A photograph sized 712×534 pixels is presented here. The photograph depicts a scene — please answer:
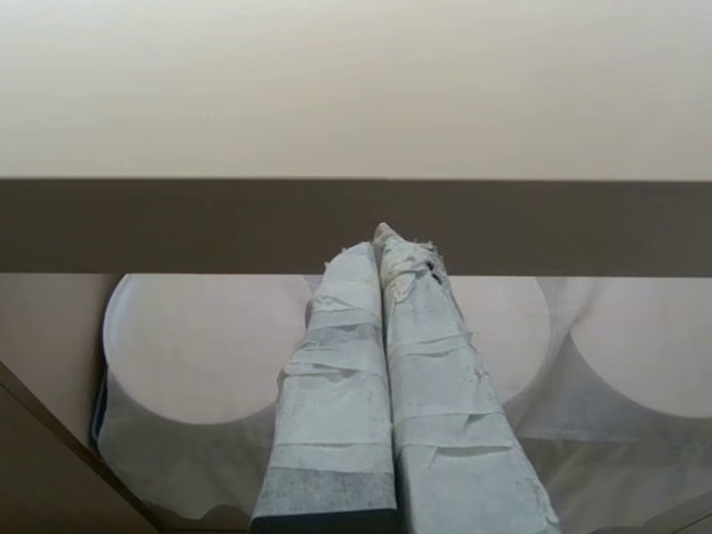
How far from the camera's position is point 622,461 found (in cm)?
70.5

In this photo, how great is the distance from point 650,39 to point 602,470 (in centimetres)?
51.0

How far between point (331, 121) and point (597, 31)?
0.17 meters

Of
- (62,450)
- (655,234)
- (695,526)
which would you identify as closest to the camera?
(655,234)

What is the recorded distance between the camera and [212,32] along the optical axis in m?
0.35

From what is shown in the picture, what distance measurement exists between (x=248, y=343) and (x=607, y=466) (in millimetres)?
422

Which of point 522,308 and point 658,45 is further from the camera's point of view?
point 522,308

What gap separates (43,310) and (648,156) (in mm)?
498

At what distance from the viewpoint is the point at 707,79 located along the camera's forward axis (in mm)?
341

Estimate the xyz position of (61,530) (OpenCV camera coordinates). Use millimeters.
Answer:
(-461, 413, 956)

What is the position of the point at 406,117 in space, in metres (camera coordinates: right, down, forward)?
(0.025, -0.074, 0.321)

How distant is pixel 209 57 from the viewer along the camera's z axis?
1.118 feet

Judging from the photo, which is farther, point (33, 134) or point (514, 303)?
point (514, 303)

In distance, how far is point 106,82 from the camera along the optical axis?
327 millimetres

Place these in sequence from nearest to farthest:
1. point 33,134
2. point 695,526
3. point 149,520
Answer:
point 33,134 → point 149,520 → point 695,526

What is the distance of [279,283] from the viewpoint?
73.8 cm

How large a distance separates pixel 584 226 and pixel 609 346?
0.42 metres

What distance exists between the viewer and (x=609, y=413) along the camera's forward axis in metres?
0.68

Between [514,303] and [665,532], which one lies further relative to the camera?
[665,532]

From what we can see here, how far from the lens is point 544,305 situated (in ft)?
2.38

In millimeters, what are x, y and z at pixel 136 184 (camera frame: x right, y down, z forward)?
(-103, -38, 296)

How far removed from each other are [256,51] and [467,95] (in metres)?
0.11

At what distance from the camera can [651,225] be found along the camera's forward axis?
13.20 inches
